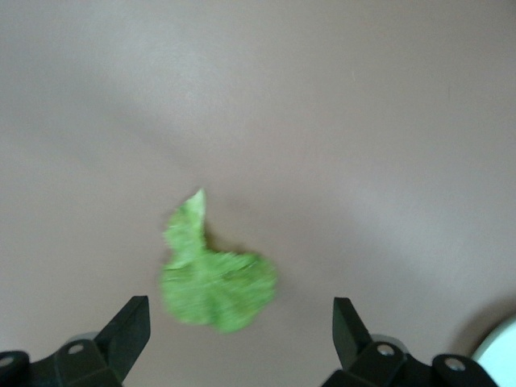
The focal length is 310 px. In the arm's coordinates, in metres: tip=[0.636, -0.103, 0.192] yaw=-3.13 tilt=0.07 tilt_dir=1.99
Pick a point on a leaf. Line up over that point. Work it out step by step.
Leaf: at (219, 289)
Spot straight below the gripper: (247, 226)
Offset right in the image ≈ -0.034 m
Offset up in the image ≈ -0.074 m
Image right, in the arm's axes = (cos(yaw), sin(yaw)) = (cos(-3.13), sin(-3.13)) = (-1.000, -0.012)
Image up, in the arm's axes = (-sin(yaw), cos(yaw)) = (0.012, -1.000)
Move = offset right * image right + offset up * image up = -0.034 * (-1.000, -0.012) + (-0.074) * (0.012, -1.000) = (0.033, 0.074) m
Goal = tip + move = (0.636, -0.103) + (0.033, 0.074) = (0.669, -0.029) m
Length of the move = sqrt(0.033^2 + 0.074^2) = 0.081 m
Already lined up (within 0.02 m)? 0.081 >= 0.02, so no
